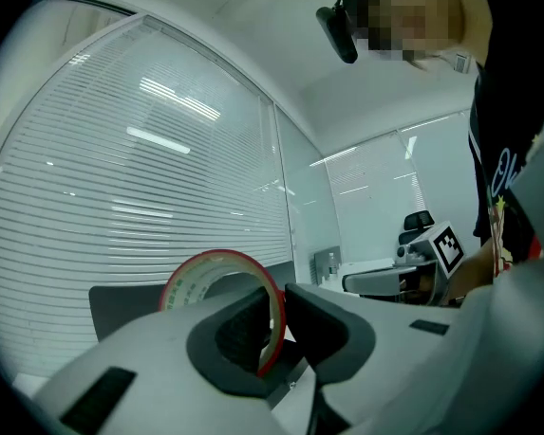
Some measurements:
the point at (168, 199) distance to camera (inches):
14.6
the point at (284, 130) distance to camera (inches):
44.3
the point at (178, 97) distance to camera (inches):
16.5
the point at (308, 259) distance to camera (inches):
37.8
the point at (388, 154) distance to camera (inches):
57.0
the point at (396, 172) distance to camera (inches):
54.7
3D dist the point at (308, 259) to the point at (168, 199) (inches):
34.7
depth at the point at (360, 189) (inches):
65.9
